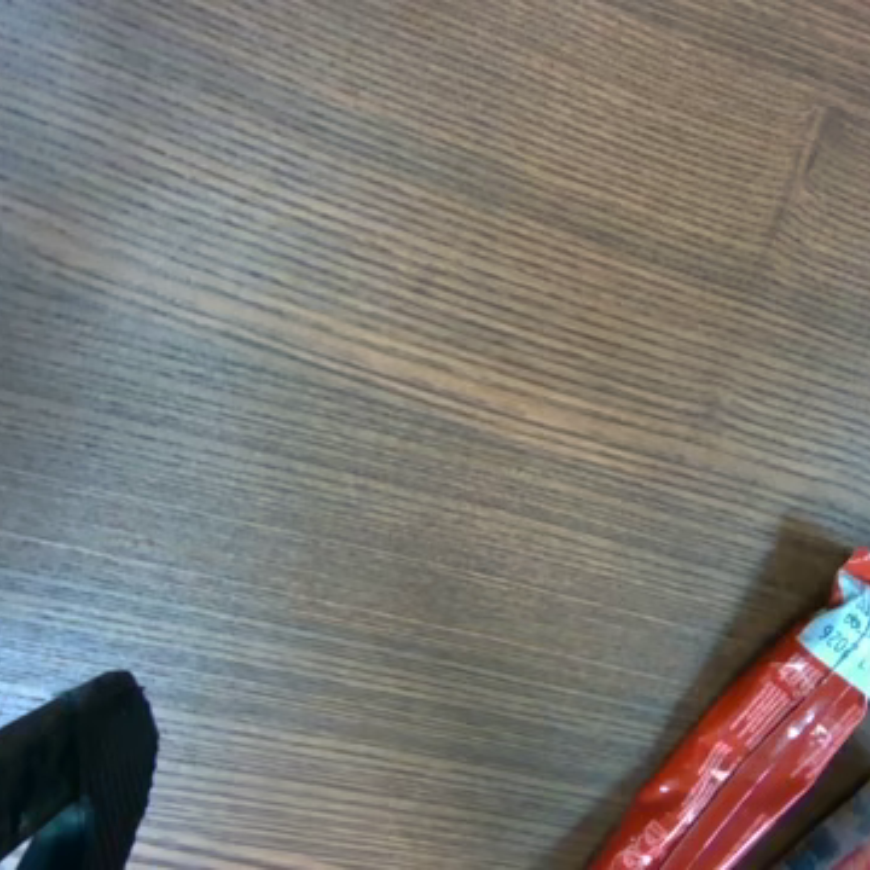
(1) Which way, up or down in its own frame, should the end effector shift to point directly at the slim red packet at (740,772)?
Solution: In the gripper frame, pointing straight at the slim red packet at (740,772) requires the gripper to move down.
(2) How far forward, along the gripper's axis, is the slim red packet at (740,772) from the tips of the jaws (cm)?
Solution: Something like 7.0 centimeters.
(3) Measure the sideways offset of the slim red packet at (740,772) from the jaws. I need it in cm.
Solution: For the slim red packet at (740,772): 5.0 centimeters right.
